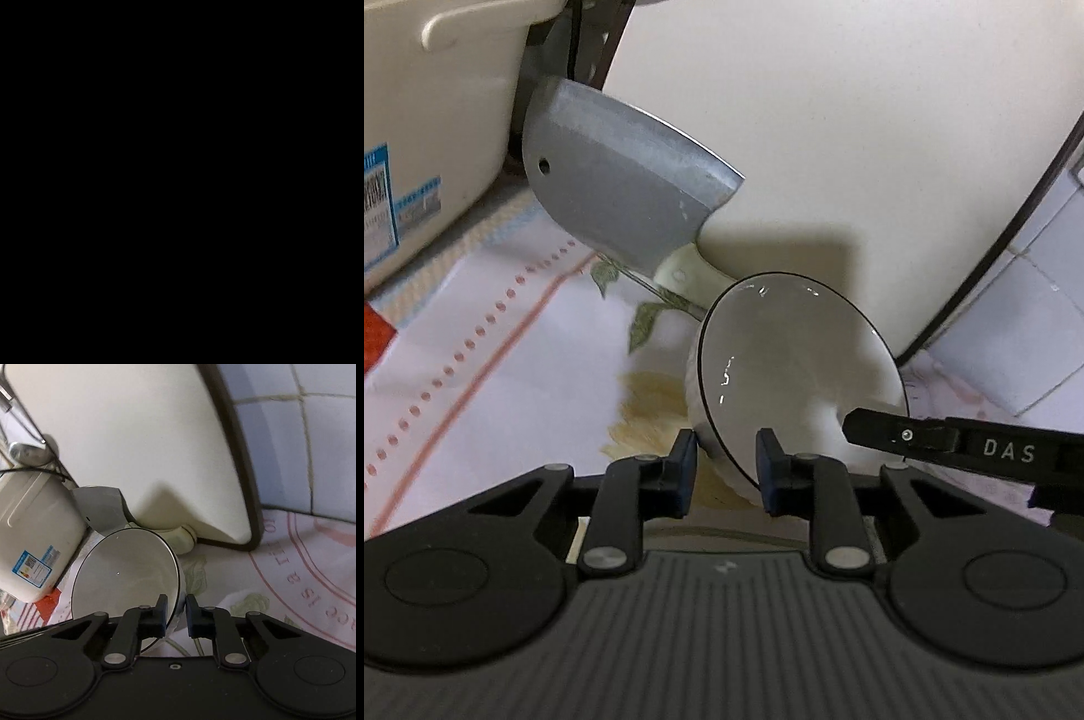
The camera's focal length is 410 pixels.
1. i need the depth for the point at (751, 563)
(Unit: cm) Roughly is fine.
~6 cm
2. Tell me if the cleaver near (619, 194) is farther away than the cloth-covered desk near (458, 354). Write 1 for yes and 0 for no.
1
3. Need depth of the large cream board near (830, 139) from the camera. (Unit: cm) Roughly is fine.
~20 cm
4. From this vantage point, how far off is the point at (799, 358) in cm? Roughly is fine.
~19 cm
